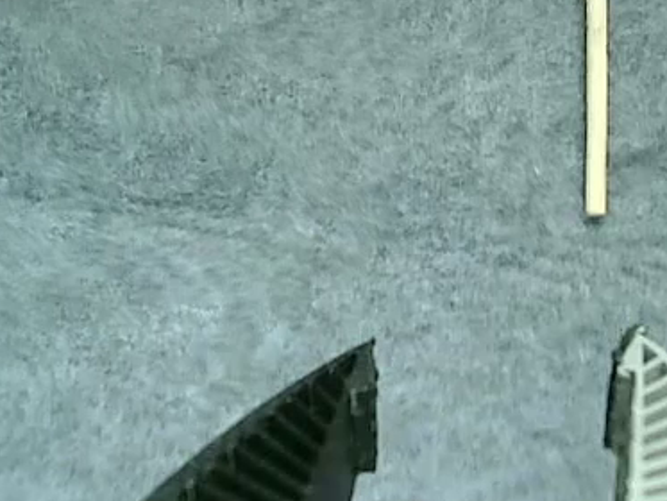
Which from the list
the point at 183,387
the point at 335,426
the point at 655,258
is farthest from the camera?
the point at 183,387

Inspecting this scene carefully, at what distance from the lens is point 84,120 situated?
0.24 metres

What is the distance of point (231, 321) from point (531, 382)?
0.09m

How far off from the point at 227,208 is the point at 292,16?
0.06 m

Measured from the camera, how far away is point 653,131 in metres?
0.22

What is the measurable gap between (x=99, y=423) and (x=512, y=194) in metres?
0.13

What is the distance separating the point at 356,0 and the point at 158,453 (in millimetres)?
141

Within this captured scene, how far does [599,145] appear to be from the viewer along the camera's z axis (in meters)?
0.22

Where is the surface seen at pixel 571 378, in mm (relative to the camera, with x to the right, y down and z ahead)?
(65, 35, 216)

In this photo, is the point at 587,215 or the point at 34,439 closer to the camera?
the point at 587,215

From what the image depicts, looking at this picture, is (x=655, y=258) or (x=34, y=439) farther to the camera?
(x=34, y=439)

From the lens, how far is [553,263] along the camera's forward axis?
219mm

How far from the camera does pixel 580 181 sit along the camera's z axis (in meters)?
0.22

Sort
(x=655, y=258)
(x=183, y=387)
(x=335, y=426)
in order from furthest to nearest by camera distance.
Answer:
(x=183, y=387) > (x=655, y=258) > (x=335, y=426)

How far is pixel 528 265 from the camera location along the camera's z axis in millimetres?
220

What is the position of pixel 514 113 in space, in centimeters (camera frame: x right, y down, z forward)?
(5.1, -3.9, 22.3)

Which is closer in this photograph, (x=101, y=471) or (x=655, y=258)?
(x=655, y=258)

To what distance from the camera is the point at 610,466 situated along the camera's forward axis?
0.701 feet

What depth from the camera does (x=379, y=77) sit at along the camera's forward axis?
23.1cm

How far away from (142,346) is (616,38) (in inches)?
6.30

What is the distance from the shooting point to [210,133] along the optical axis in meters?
0.24

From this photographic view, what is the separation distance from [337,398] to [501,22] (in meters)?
0.14

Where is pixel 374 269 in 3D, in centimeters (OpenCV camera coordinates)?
(1.2, 0.5, 22.8)
